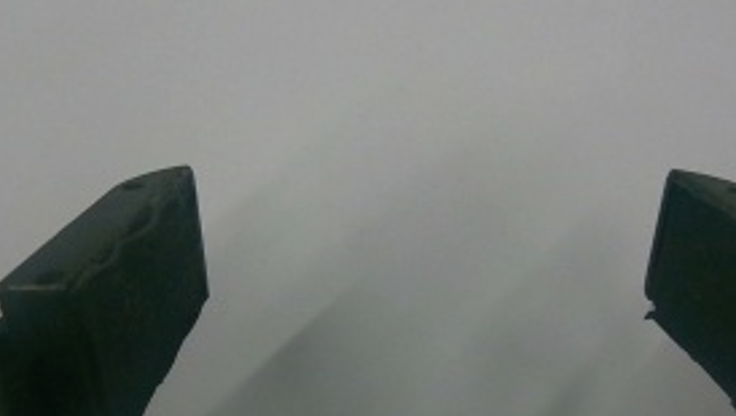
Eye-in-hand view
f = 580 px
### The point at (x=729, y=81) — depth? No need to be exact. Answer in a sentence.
The distance between the lens and the point at (x=729, y=81) is 15 cm.

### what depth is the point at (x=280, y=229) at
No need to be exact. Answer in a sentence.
The camera sees the point at (x=280, y=229) at a depth of 13 cm.

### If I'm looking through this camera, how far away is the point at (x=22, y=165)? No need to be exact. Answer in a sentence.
The z-distance from the camera to the point at (x=22, y=165) is 14 cm.

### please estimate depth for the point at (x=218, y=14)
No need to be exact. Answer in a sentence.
In this image, the depth of the point at (x=218, y=14) is roughly 17 cm.

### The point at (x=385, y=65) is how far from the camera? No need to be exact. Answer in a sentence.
Seen from the camera, the point at (x=385, y=65) lies at a depth of 16 cm.

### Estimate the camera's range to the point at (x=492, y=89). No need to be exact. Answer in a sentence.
The point at (x=492, y=89) lies at roughly 15 cm from the camera.

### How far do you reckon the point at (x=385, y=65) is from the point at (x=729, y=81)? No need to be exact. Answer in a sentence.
In the real scene, the point at (x=385, y=65) and the point at (x=729, y=81) are separated by 9 cm, point to point.

